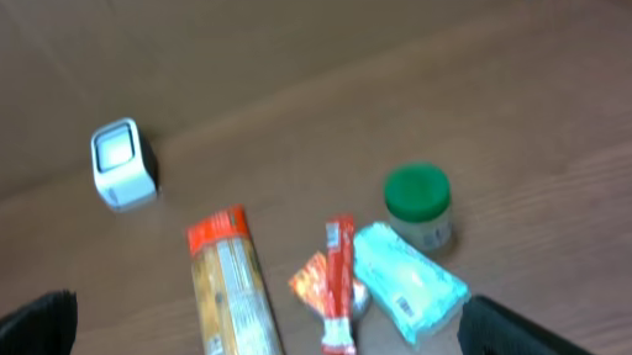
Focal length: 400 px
length the packet seen at column 420, row 293 please
I need it in cm. Just the number.
12.1
length the green-lidded jar please
I need it in cm. Just the number.
9.2
length the white barcode scanner please
I need it in cm. Just the number.
15.0
What depth would a depth sensor at the camera report for the green-lidded jar (cm)? Just the number.
40.1
